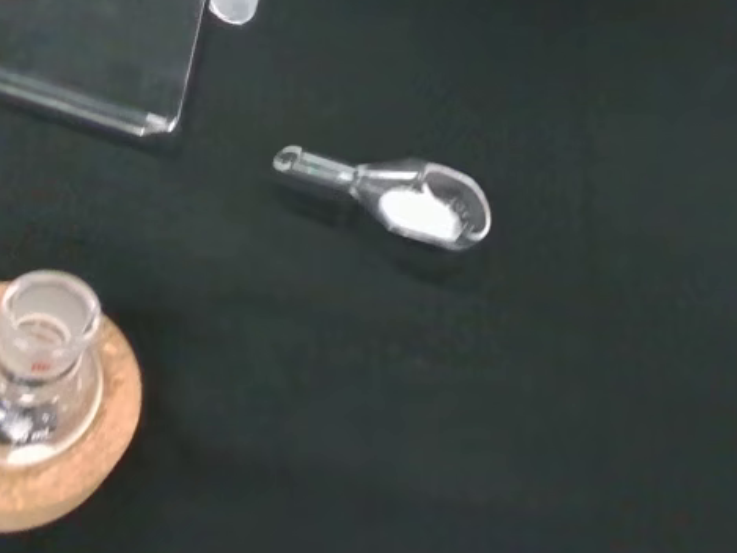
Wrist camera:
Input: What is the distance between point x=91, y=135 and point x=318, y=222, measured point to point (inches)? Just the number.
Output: 4.0
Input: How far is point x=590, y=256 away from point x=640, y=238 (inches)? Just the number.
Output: 1.6
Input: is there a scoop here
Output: Yes
